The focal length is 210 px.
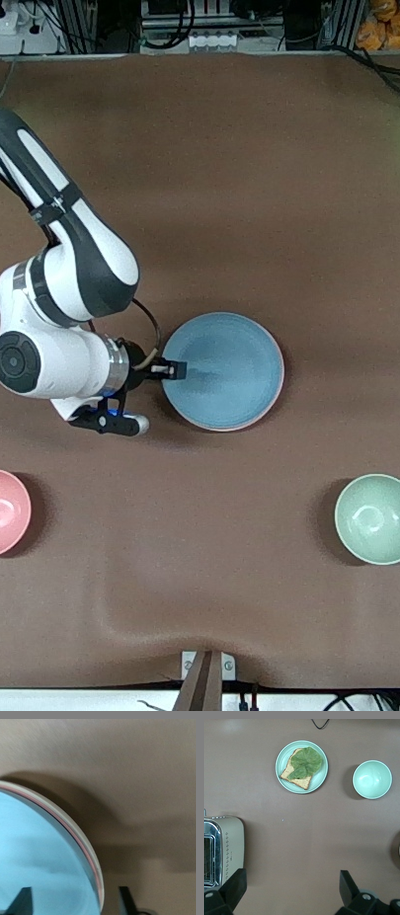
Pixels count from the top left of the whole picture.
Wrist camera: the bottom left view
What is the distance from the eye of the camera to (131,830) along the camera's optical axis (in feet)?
0.587

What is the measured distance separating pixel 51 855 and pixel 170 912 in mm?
128

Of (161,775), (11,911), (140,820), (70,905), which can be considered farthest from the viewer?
(70,905)

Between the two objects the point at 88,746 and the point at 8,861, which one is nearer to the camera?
the point at 88,746

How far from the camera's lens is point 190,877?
7.16 inches

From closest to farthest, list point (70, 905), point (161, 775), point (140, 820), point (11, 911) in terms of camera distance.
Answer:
point (11, 911) → point (161, 775) → point (140, 820) → point (70, 905)

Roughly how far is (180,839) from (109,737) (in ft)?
0.317

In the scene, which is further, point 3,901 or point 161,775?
point 3,901

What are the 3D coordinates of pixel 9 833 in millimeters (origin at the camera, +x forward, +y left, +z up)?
(187, 81, -16)

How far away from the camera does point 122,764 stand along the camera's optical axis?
0.158 metres

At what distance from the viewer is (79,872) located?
0.583 ft

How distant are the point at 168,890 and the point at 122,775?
11.6 centimetres

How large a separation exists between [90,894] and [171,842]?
8.3 cm

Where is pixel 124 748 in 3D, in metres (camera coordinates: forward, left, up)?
(0.153, -0.019, 0.049)

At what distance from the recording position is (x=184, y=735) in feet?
0.450

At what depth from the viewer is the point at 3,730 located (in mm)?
174

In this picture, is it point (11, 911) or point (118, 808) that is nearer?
point (11, 911)

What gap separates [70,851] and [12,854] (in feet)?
0.216

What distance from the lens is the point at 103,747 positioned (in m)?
0.157

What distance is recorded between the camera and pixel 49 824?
0.147 m

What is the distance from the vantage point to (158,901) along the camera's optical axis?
0.204 metres

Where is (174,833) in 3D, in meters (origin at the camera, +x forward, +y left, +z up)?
(0.169, -0.061, -0.014)

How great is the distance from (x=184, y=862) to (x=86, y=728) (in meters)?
0.133
